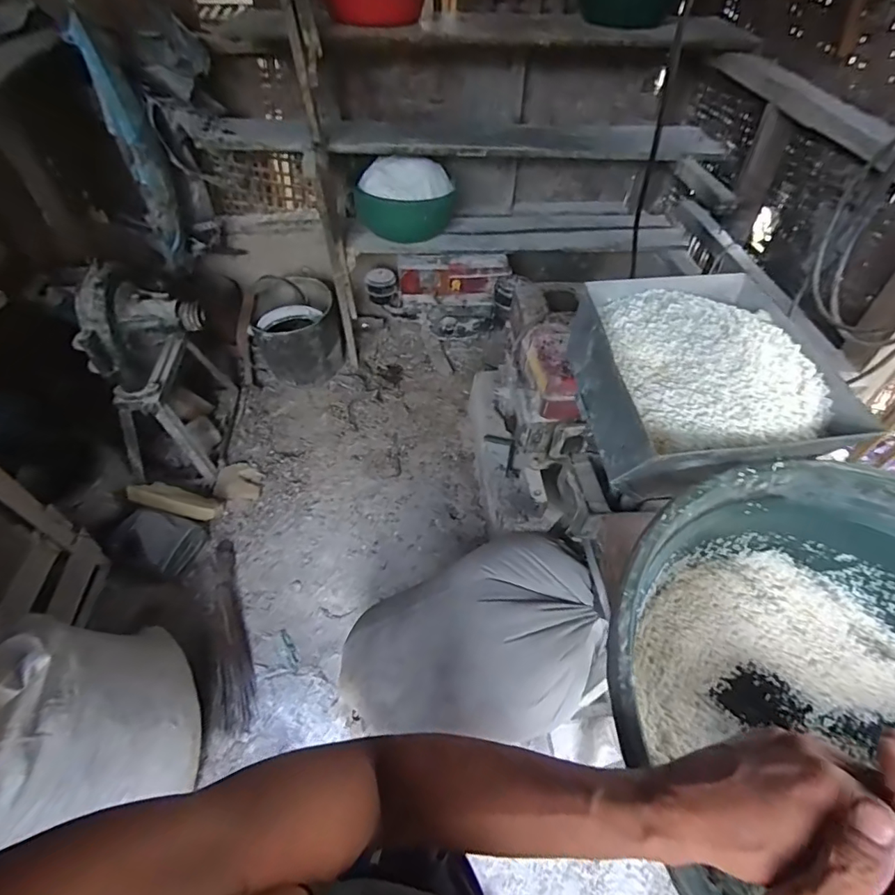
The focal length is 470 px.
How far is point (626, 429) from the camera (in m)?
0.50
